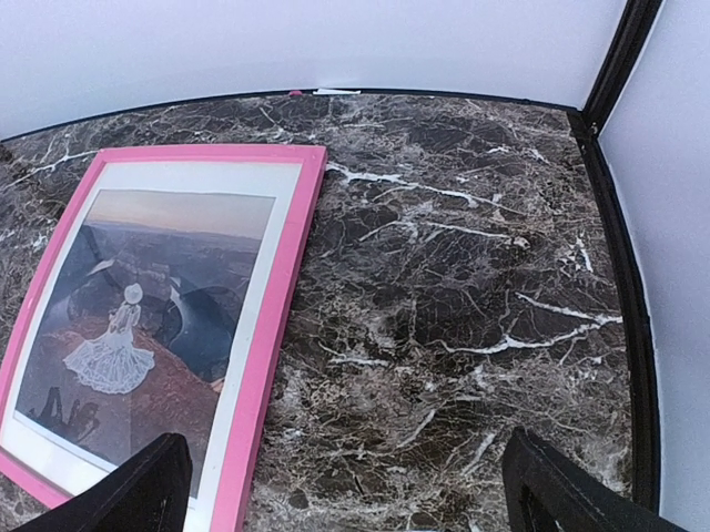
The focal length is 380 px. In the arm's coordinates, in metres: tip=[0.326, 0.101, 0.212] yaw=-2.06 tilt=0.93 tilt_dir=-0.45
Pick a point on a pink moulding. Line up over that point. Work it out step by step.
Pink moulding: pixel (252, 401)
Going straight down, the gripper lands at: (363, 454)
Offset right in the picture ≈ -0.088 m
Offset up in the picture ≈ 0.042 m
Picture right, in the arm's axes = (cos(yaw), sin(yaw)) = (cos(-2.06), sin(-2.06)) = (-0.470, -0.883)
Picture up, in the arm's axes = (-sin(yaw), cos(yaw)) = (0.883, -0.470)
Move = offset right × picture right + offset up × picture up = -0.088 × (-0.470, -0.883) + 0.042 × (0.883, -0.470) = (0.078, 0.058) m
Goal = tip + move = (0.326, 0.101) + (0.078, 0.058) = (0.404, 0.159) m
Distance to move = √(0.078² + 0.058²) = 0.097 m
Lined up already (within 0.02 m)? 0.097 ≥ 0.02, so no
